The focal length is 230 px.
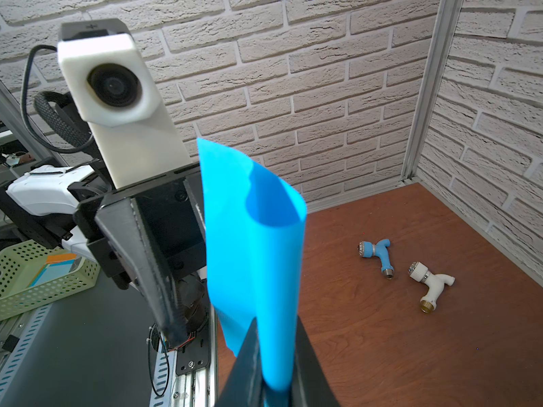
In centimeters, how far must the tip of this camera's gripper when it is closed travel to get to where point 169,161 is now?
13.1

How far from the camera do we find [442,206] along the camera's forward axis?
0.67 metres

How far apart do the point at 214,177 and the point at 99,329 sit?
71.2 centimetres

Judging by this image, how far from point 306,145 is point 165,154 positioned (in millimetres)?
580

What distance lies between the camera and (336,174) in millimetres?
783

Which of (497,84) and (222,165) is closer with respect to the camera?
(222,165)

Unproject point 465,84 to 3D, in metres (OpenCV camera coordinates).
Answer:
(0.488, -0.280, 0.556)

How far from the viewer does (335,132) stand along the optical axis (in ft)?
2.25

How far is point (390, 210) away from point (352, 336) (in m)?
0.38

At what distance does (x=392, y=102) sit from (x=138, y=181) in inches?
28.52

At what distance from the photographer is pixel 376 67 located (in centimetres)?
59.9

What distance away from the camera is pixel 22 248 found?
757 mm

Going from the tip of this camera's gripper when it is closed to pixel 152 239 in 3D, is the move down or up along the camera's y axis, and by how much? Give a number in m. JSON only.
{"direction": "up", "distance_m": 0.030}

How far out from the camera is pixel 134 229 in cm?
12.6

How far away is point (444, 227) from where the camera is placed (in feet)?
2.02

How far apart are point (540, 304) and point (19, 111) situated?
3.843 feet

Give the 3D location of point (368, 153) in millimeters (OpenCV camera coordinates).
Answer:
(326, -158, 754)

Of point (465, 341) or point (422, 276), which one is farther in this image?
point (422, 276)

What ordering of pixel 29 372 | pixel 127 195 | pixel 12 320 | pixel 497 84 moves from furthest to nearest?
1. pixel 12 320
2. pixel 29 372
3. pixel 497 84
4. pixel 127 195

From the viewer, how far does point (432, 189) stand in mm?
734

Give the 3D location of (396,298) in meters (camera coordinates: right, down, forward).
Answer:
(0.281, 0.199, 0.507)

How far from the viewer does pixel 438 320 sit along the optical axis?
46.2 cm

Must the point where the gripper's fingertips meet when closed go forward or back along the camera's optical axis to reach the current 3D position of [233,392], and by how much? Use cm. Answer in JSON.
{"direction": "back", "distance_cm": 3.5}

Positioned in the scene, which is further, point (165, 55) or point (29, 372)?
point (29, 372)

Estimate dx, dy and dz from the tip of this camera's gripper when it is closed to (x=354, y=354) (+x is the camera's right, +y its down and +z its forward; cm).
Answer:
(16.0, 22.9, 35.2)

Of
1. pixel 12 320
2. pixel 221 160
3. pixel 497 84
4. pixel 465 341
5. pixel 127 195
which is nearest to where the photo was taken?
pixel 221 160

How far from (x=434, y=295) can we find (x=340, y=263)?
0.21 m
